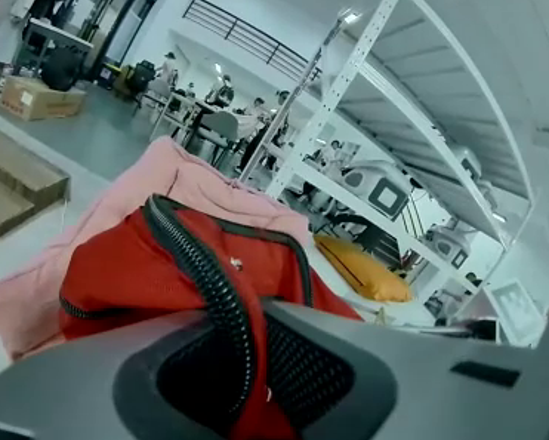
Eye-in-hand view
The black zip located at (221,307) is at a depth of 3.6 inches.
The camera sees the point at (40,147) at a depth of 38.5 inches.
Between the point at (281,222) and the point at (45,111), the greater distance from the camera belongs to the point at (45,111).
The distance between the camera and the point at (323,28) comes out to 194.7 inches.
Between the point at (59,101) and the black zip located at (221,307), the distance is 95.9 inches.
The photo places the point at (76,58) at a depth of 48.9 inches.
